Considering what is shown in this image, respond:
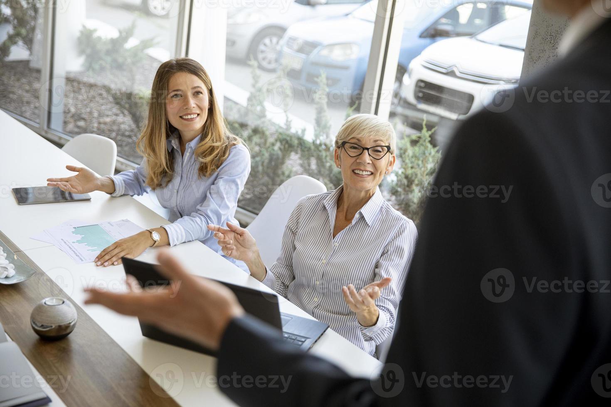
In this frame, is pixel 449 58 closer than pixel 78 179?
No

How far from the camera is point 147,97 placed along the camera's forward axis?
201 inches

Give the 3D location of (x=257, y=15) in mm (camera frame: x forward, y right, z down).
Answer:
(4172, -380, -1490)

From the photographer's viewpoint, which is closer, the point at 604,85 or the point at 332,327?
the point at 604,85

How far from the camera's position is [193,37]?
4617 millimetres

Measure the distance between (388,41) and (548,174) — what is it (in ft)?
10.4

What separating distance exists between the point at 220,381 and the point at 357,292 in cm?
134

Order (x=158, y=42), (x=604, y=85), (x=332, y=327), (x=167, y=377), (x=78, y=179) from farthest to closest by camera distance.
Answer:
(x=158, y=42) → (x=78, y=179) → (x=332, y=327) → (x=167, y=377) → (x=604, y=85)

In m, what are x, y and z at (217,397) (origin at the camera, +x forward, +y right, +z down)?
(1.31, -0.22, 0.48)

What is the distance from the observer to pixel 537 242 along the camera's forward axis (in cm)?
43

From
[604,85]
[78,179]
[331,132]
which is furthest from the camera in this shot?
[331,132]

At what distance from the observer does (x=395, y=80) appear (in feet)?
11.3

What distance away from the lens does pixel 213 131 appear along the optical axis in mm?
2758

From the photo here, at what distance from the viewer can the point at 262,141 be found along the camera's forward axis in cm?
430

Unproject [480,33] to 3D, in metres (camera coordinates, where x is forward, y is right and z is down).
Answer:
(3.12, 1.04, -1.01)

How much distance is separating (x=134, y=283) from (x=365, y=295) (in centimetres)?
70

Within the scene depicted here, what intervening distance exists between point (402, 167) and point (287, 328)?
2.08 metres

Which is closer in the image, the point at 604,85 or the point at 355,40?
the point at 604,85

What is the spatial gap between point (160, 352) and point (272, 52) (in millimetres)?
3085

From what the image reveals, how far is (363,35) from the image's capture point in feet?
11.8

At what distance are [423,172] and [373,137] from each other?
1.29m

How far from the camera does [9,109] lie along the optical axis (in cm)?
637

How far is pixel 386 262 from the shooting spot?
201 cm
